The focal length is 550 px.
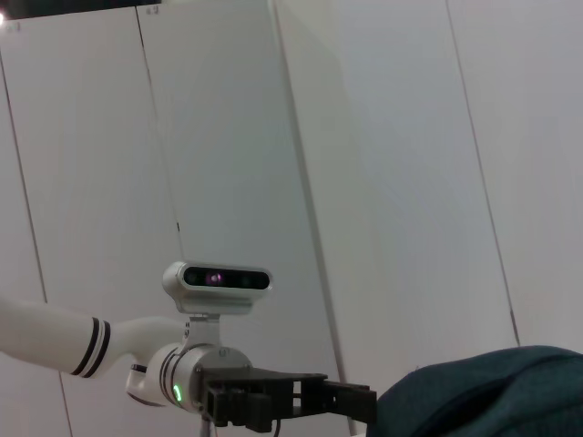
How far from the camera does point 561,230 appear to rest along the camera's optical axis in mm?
664

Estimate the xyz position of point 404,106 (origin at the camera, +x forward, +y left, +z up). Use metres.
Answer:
(0.936, -0.182, 0.193)

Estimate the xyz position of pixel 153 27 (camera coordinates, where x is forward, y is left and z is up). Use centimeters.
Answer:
(154.1, 39.9, 53.4)

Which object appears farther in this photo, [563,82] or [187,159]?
[187,159]

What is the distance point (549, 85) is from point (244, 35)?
1115 mm

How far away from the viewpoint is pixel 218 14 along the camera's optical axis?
1567 mm

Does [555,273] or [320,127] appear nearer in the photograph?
[555,273]

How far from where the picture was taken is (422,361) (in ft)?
3.70

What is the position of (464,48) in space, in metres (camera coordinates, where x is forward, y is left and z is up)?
(0.750, -0.224, 0.231)

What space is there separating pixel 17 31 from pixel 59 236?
0.56 m

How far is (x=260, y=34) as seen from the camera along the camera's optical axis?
1584 mm

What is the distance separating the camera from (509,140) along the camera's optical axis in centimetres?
71.0

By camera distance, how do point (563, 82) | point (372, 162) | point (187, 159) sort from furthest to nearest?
point (187, 159) → point (372, 162) → point (563, 82)

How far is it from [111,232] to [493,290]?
1.07 m

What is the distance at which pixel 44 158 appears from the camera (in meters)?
1.49

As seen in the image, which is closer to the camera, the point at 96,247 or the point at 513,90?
the point at 513,90

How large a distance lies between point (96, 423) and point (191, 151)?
797 millimetres

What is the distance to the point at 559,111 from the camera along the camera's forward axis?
0.62 meters

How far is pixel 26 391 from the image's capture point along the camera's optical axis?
1.49 m

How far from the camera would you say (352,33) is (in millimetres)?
1054

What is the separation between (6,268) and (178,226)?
1.490 feet

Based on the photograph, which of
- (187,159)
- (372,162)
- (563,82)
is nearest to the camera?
(563,82)

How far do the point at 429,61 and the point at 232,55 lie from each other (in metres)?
0.87
